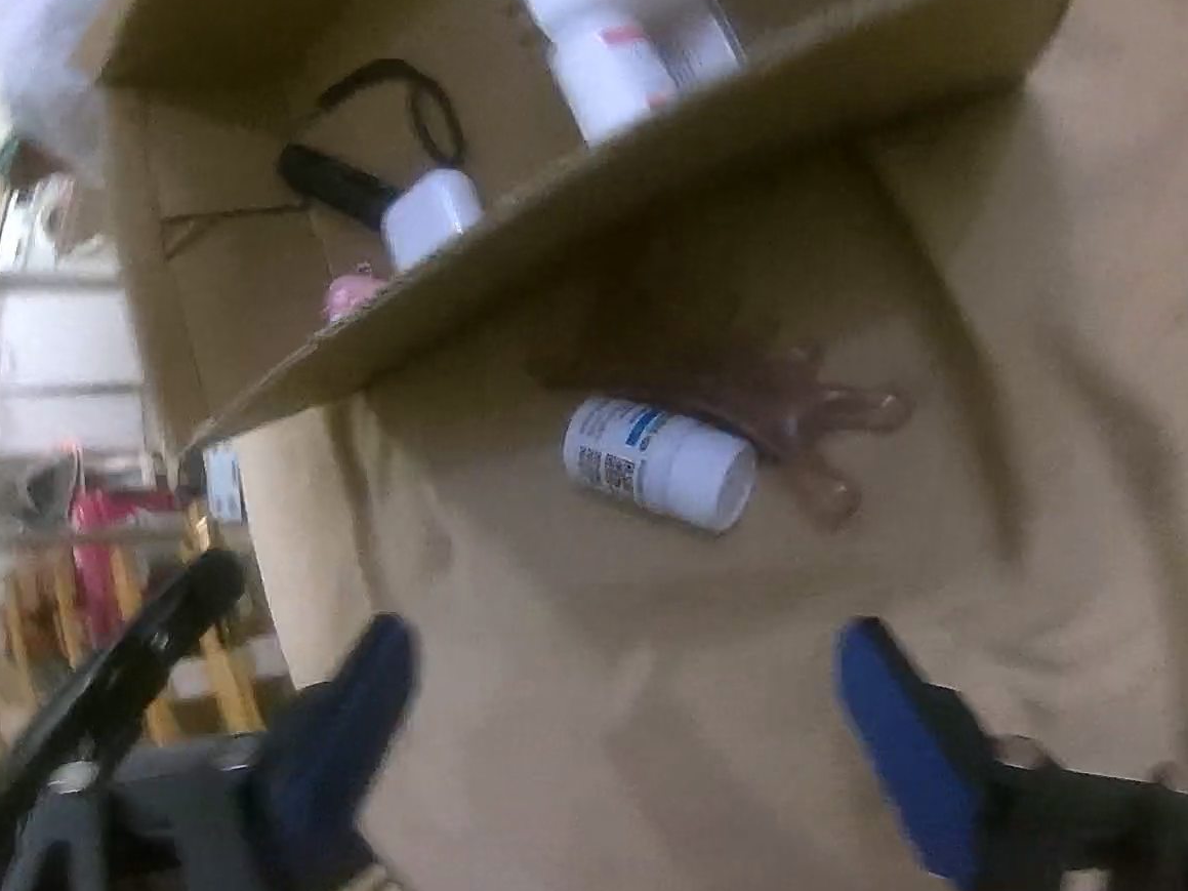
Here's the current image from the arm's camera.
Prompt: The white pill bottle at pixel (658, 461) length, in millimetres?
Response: 53 millimetres

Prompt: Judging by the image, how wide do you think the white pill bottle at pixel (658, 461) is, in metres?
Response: 0.027 metres

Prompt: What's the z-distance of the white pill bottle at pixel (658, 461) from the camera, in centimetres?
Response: 15.8 centimetres

